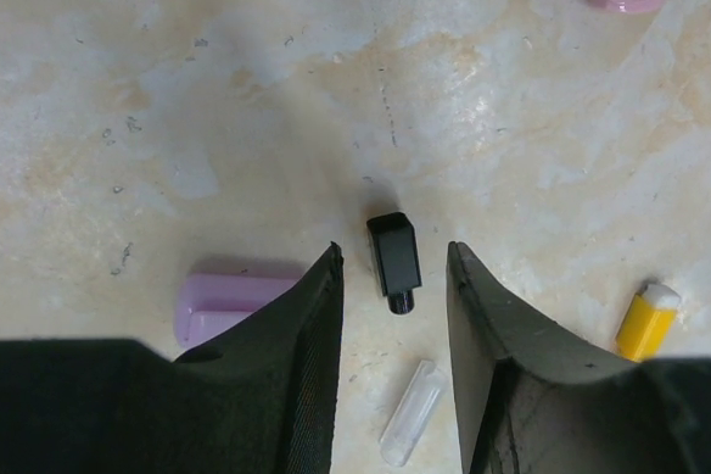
**Question:** Looking at the picture, what's the actual width of the boxy matte black cap?
**Answer:** 13 millimeters

**Question:** Tell me the distance from the camera to the boxy matte black cap.
**Answer:** 163 millimeters

